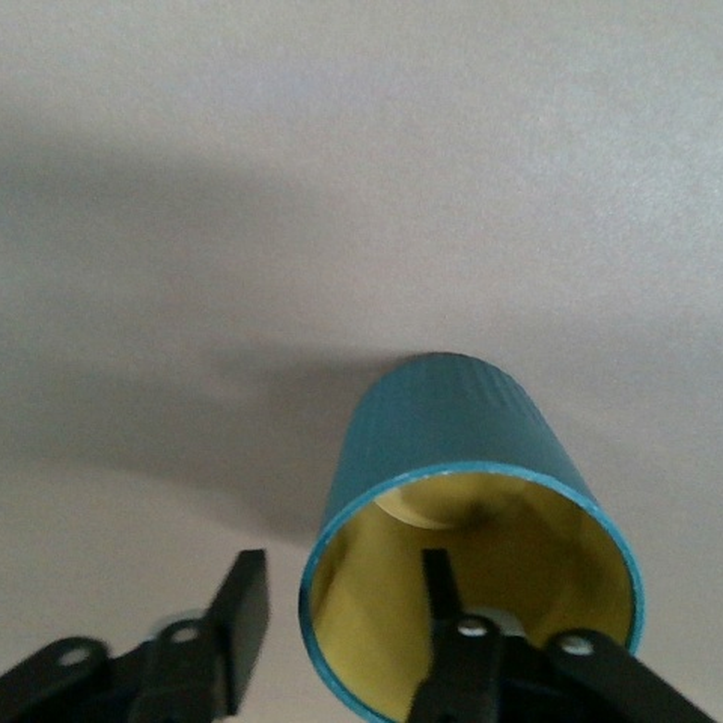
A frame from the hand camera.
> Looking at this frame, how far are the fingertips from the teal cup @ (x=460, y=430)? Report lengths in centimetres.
Approx. 6 centimeters
